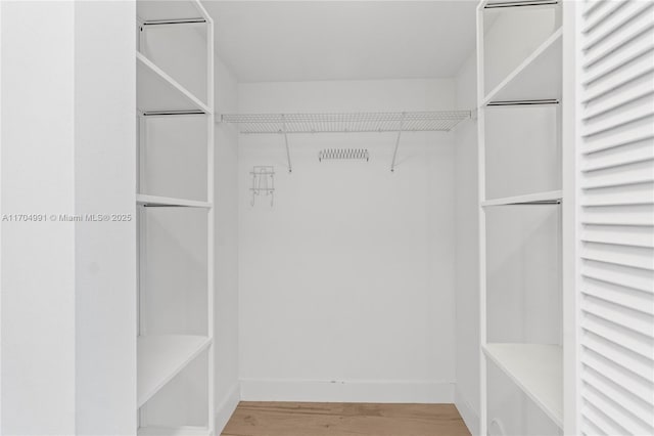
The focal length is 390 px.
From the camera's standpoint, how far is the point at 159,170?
1.86 metres

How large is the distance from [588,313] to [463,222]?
184cm

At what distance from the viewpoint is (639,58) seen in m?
0.66

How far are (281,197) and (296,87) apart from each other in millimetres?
813

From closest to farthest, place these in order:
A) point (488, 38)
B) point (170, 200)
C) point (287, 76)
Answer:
point (170, 200) → point (488, 38) → point (287, 76)

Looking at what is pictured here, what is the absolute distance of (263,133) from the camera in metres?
2.84

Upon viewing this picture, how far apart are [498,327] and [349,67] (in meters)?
1.83

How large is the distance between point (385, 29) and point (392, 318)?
190 centimetres

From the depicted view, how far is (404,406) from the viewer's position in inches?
107

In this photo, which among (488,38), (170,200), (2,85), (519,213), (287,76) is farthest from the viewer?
(287,76)

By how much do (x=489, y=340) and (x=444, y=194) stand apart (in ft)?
3.60

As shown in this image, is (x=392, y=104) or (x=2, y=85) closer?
(x=2, y=85)

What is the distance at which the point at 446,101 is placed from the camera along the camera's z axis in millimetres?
2805

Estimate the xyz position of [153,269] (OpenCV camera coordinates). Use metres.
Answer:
(-0.83, 0.25, 1.86)

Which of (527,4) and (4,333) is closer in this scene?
(4,333)

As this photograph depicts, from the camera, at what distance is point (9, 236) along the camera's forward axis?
722 millimetres

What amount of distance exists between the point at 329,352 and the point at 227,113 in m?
1.84

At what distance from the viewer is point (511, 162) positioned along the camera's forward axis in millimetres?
1906

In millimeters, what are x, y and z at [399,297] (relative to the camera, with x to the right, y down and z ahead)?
(524, 576, 2830)

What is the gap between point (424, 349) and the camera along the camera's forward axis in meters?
2.80

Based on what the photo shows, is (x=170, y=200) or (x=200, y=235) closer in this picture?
(x=170, y=200)

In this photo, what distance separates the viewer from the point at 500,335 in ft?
6.59

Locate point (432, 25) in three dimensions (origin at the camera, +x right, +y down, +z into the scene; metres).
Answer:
(0.56, -1.02, 2.07)
